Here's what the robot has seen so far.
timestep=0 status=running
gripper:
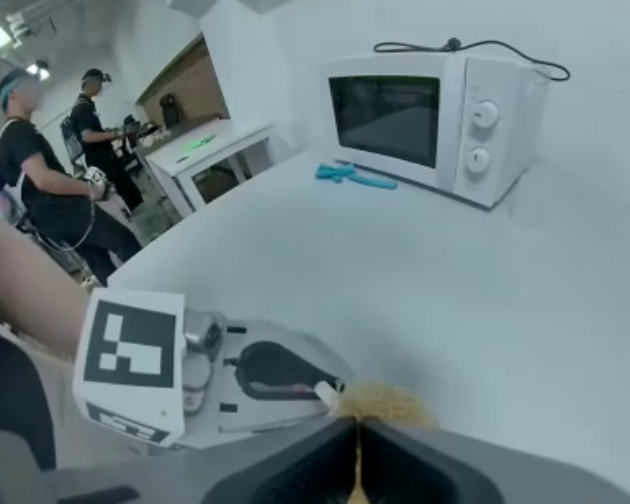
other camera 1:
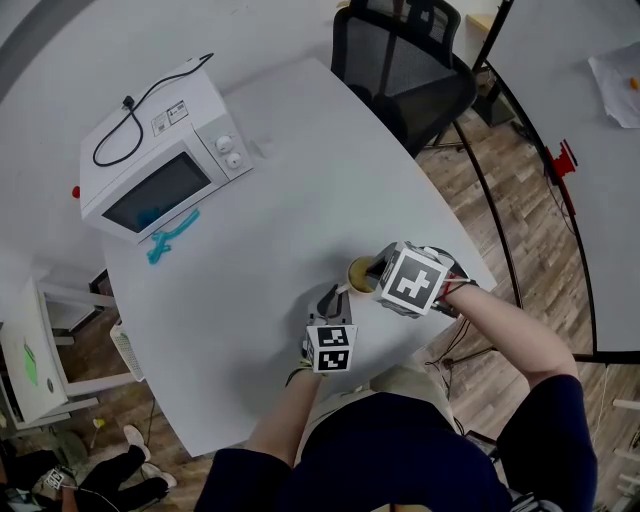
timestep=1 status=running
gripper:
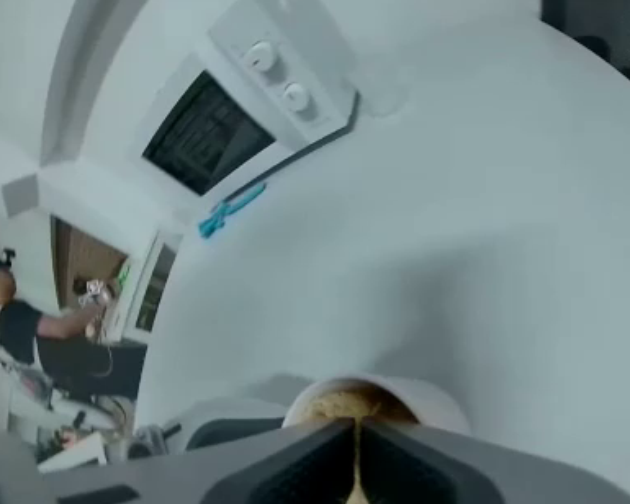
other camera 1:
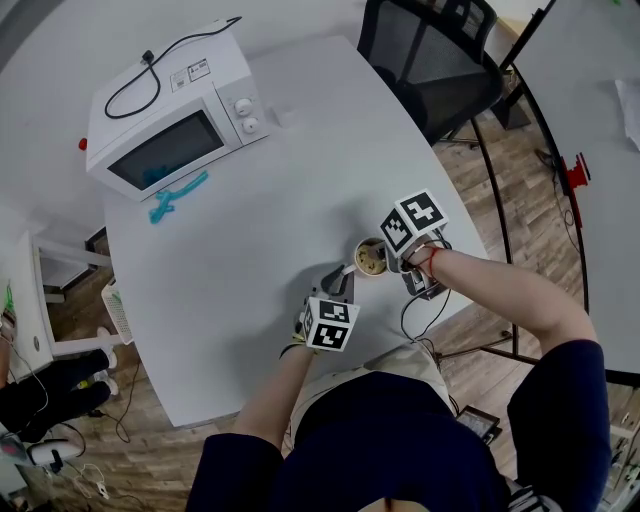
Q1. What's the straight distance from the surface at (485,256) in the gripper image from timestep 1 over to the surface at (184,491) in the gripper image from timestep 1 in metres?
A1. 0.221 m

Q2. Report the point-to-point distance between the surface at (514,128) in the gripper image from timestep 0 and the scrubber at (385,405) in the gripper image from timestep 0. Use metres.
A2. The distance is about 0.424 m.

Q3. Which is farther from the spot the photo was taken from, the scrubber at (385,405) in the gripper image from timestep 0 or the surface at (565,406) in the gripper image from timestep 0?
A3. That's the surface at (565,406) in the gripper image from timestep 0.

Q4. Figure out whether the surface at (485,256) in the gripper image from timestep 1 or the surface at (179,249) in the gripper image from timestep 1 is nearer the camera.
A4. Looks like the surface at (485,256) in the gripper image from timestep 1.

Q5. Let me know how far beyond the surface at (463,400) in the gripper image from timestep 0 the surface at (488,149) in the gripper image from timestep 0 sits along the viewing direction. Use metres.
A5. My estimate is 0.135 m.

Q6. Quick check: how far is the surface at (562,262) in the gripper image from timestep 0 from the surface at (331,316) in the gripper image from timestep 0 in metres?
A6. Just about 0.375 m.

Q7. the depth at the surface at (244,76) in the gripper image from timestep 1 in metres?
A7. It's roughly 0.332 m from the lens.

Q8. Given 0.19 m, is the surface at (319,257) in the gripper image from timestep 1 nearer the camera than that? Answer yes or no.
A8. No.

